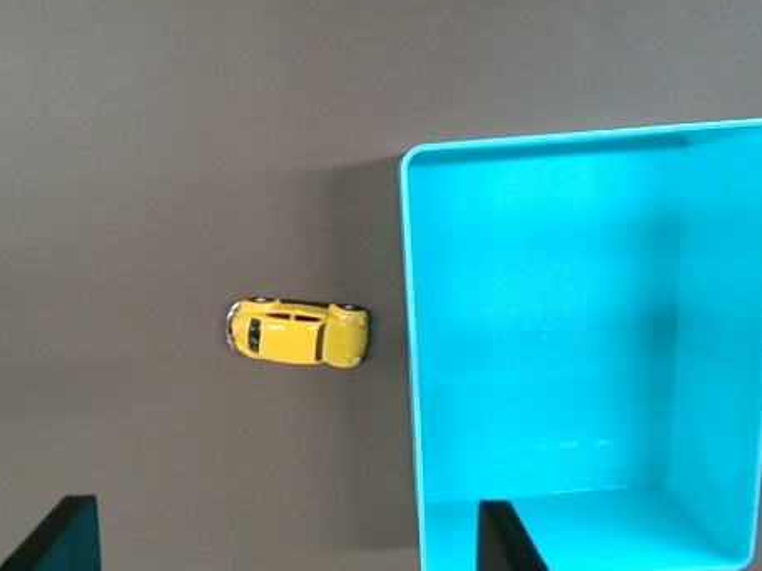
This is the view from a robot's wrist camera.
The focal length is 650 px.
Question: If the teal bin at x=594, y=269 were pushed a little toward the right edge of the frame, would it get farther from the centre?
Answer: Yes.

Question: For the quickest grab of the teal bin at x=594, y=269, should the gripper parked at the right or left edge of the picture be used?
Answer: Right.

